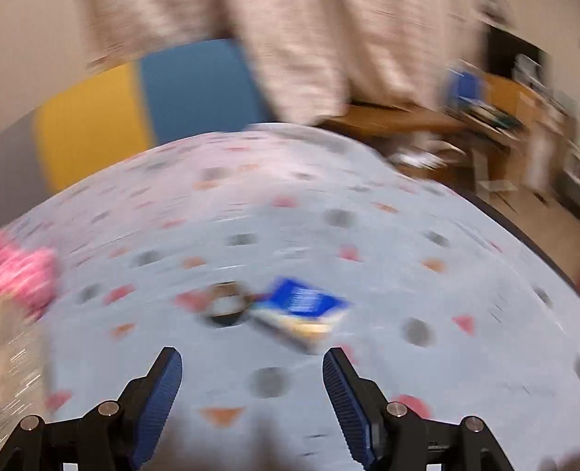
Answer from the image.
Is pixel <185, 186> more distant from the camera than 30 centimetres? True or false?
True
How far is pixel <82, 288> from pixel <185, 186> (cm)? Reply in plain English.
About 24.7 centimetres apart.
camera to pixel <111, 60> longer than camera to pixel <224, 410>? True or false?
True
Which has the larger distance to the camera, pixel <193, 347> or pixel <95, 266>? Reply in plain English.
Probably pixel <95, 266>.
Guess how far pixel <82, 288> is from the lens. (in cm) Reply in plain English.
The depth is 32.3 centimetres.
